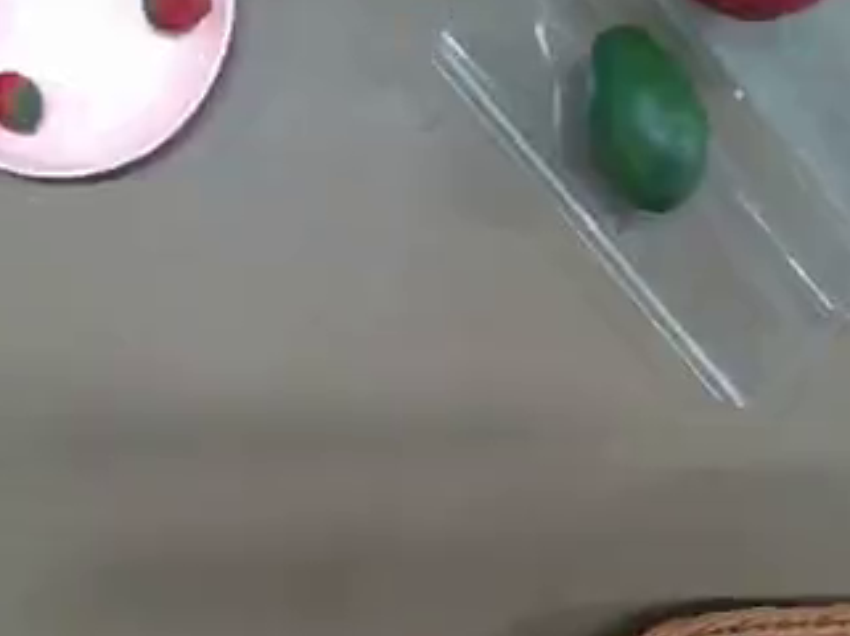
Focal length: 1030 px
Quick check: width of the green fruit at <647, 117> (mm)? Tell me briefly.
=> The width across the green fruit at <647, 117> works out to 58 mm.
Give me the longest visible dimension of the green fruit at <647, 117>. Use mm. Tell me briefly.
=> The longest visible dimension of the green fruit at <647, 117> is 88 mm.
